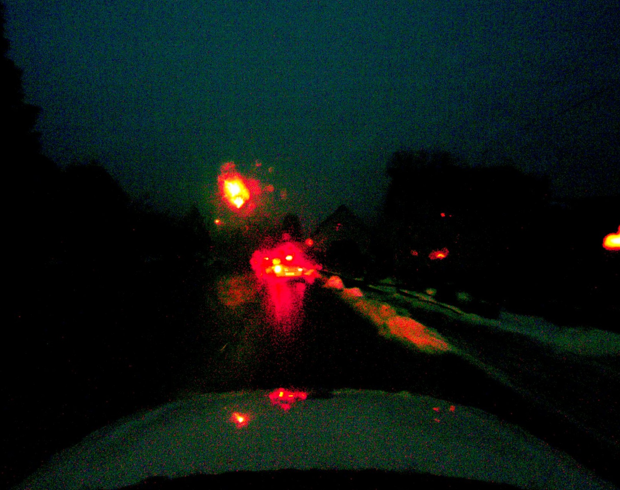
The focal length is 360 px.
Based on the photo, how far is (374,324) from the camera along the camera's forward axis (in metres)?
7.86

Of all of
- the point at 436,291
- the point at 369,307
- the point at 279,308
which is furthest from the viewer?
the point at 436,291

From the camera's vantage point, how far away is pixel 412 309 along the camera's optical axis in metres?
10.0

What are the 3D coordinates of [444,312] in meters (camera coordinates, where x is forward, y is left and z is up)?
(9.09, -3.38, -1.69)

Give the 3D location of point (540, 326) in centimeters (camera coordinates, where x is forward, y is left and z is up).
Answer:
(781, -495, -174)

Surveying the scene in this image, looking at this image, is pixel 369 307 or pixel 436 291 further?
pixel 436 291

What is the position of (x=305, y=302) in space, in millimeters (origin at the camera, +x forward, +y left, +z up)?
(11402, 129, -1820)

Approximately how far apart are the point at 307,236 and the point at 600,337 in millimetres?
34725

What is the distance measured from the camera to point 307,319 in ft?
27.2

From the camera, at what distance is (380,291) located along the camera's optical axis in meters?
14.8

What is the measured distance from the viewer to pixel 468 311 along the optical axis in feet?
28.5

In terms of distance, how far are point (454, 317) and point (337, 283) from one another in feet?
28.7

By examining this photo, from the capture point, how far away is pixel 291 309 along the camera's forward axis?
393 inches

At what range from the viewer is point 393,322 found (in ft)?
22.4

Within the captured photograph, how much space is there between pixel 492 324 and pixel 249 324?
5.10m

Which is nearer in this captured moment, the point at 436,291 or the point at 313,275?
the point at 436,291

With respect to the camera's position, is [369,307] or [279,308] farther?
[279,308]

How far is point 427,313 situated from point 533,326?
2246mm

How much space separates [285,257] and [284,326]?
41.9ft

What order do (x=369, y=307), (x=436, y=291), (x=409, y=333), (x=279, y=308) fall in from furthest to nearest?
(x=436, y=291) > (x=279, y=308) > (x=369, y=307) > (x=409, y=333)

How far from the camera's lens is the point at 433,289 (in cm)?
1169

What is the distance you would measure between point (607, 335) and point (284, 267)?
618 inches

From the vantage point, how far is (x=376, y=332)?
7.21 metres
